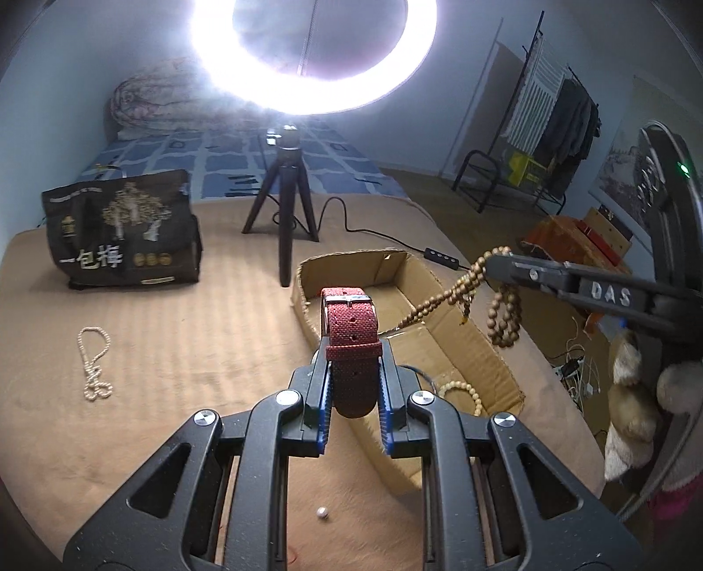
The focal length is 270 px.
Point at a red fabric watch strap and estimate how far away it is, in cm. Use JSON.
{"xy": [355, 349], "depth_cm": 9.7}
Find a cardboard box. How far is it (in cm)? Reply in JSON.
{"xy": [447, 349], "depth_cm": 32.3}
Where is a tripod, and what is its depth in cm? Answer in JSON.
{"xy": [289, 167], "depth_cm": 30.5}
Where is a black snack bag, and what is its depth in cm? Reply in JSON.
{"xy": [132, 230], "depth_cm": 23.9}
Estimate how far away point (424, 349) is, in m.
0.324
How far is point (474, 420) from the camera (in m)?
0.070
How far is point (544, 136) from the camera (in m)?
1.560
